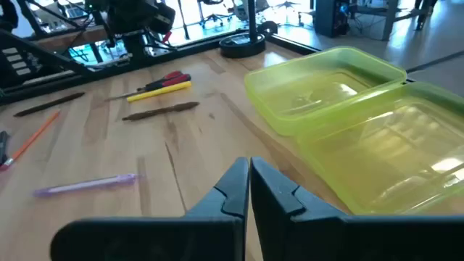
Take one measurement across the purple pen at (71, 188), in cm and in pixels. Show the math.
Physical size ≈ 13.4 cm
Edge pixels: (34, 195), (136, 177)
Size in the image = √((136 − 34)² + (195 − 177)²) = 104 px
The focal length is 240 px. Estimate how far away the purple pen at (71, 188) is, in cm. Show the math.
Distance = focal length × physical size / size in the image = 240 × 13.4 / 104 = 30.9 cm
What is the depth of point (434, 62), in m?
2.287
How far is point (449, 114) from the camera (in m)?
0.296
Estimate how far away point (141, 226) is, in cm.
3.4
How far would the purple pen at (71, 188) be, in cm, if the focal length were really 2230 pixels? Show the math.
Distance = focal length × physical size / size in the image = 2230 × 13.4 / 104 = 287.3 cm
